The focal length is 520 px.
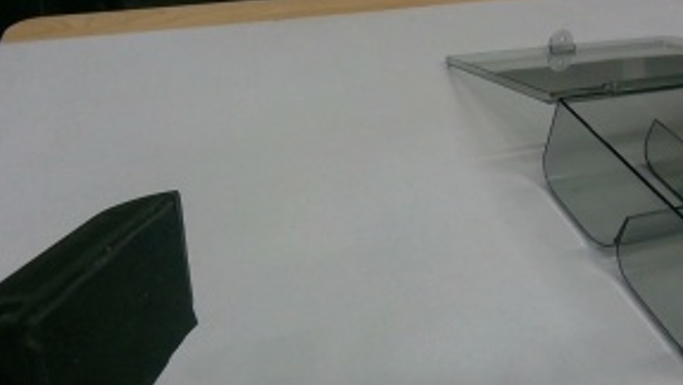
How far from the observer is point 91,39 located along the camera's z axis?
1.222 feet

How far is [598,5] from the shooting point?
426mm

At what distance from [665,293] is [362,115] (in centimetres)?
17.8

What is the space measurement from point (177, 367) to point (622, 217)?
0.173m

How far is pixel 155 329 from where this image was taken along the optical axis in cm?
8.1

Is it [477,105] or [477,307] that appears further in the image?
[477,105]

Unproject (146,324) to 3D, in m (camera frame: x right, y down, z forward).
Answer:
(-0.028, 0.019, 0.078)

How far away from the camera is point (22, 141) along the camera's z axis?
281 mm

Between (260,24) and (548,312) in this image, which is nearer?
(548,312)

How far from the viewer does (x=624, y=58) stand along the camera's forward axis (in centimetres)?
34.4

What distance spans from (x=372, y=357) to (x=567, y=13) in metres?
0.360

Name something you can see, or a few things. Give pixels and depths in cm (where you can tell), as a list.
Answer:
- lid (629, 67)
- box (605, 179): 19.9 cm

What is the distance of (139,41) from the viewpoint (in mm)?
370

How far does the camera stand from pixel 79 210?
0.241 m

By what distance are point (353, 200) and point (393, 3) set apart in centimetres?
30.1

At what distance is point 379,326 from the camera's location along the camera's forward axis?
0.189 meters

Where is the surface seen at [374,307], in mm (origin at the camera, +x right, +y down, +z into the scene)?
(13, 44, 195)

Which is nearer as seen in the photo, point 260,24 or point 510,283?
point 510,283
